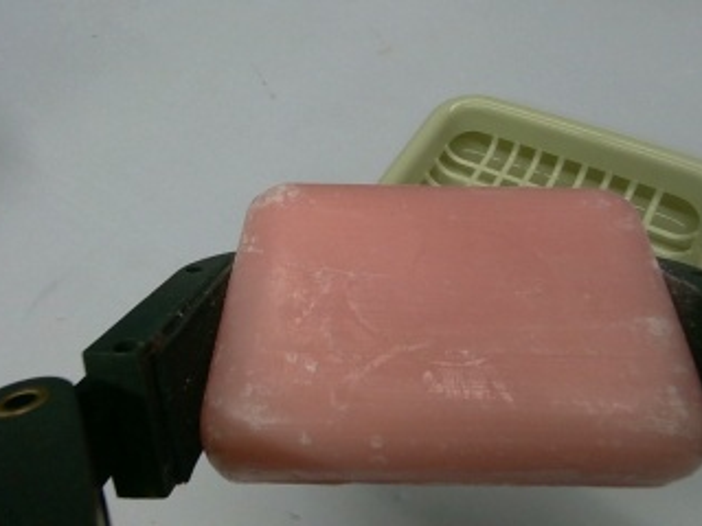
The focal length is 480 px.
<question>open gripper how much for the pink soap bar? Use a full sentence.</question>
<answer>The physical width of the pink soap bar comes out to 0.050 meters.</answer>
